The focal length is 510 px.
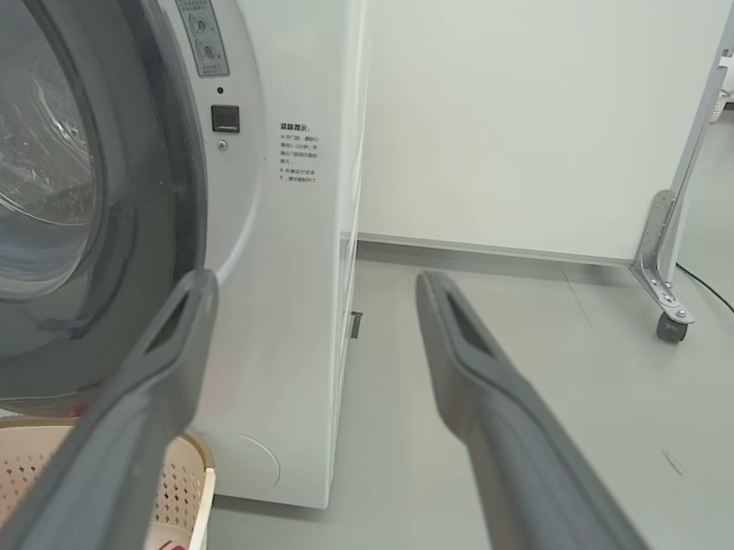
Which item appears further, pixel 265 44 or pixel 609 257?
pixel 609 257

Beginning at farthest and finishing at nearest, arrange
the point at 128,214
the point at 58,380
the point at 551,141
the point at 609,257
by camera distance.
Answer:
the point at 609,257, the point at 551,141, the point at 58,380, the point at 128,214

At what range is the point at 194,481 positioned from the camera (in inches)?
18.75

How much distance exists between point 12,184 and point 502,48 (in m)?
0.73

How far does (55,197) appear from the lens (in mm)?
408

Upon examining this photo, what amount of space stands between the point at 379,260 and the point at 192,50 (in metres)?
0.78

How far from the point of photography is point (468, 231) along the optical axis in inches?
40.09

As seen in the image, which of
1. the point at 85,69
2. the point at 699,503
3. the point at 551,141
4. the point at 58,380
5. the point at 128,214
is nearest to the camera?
the point at 85,69

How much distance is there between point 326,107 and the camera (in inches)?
12.95

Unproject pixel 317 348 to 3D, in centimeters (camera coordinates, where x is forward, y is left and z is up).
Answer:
(43.5, 4.3, -6.2)

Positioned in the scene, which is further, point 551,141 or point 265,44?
point 551,141

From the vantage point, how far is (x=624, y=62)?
83.2 centimetres

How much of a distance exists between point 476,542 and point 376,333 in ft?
1.18

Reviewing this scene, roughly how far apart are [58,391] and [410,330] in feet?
1.91

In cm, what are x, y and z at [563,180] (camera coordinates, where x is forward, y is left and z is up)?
(95.0, -34.5, 16.9)

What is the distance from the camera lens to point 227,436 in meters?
0.49

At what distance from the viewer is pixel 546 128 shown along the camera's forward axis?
0.90 metres

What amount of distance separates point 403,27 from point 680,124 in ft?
1.58

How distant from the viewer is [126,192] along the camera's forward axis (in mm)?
278

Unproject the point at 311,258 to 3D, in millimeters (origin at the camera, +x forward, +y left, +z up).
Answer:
(388, 43, 12)

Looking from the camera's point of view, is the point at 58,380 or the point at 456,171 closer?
the point at 58,380

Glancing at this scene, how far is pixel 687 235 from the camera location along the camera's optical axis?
132.5 centimetres

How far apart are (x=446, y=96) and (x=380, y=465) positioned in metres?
0.59
